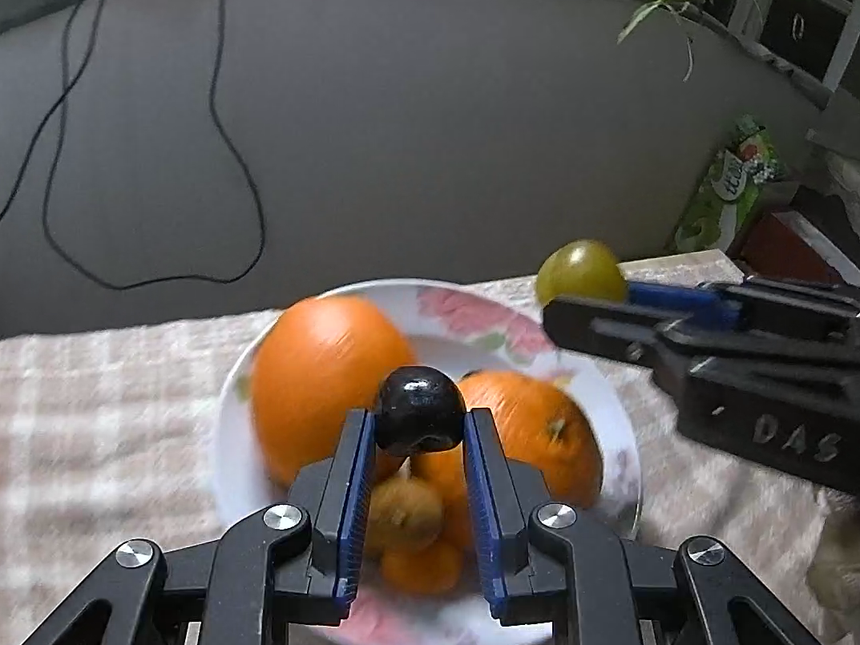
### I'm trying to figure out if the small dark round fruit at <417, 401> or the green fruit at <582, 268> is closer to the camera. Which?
The small dark round fruit.

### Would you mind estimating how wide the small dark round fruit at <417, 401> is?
About 0.022 m.

